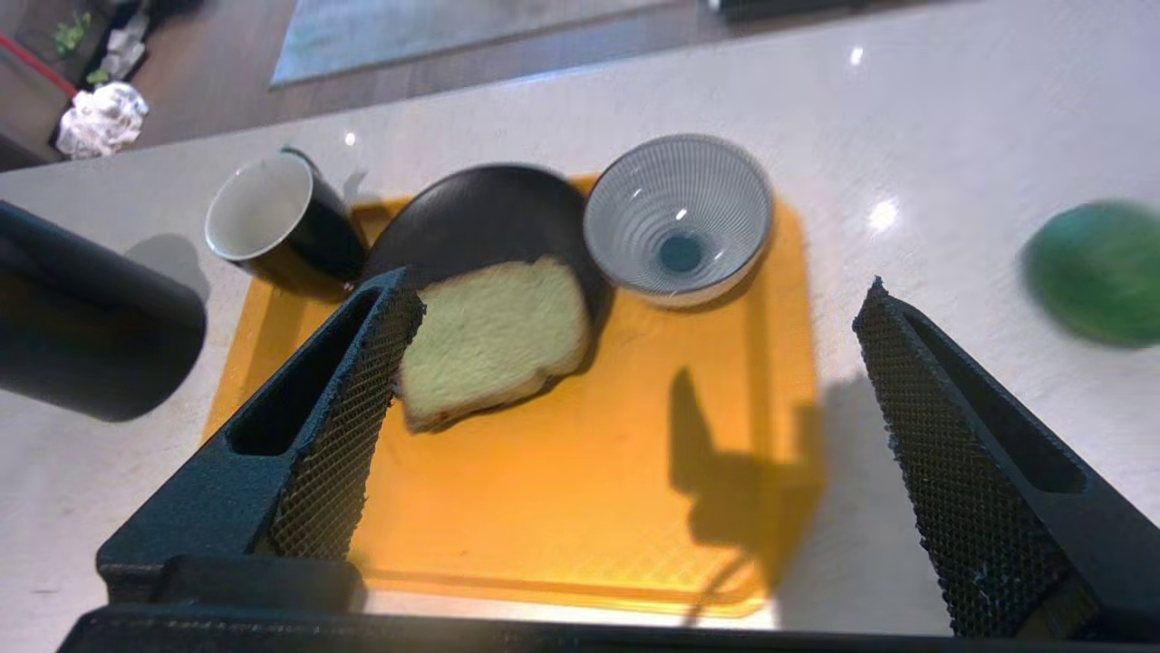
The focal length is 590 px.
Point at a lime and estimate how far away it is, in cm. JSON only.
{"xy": [1097, 273], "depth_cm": 29.8}
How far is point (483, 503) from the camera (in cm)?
38.4
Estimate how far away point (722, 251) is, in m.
0.402
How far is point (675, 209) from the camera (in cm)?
41.0
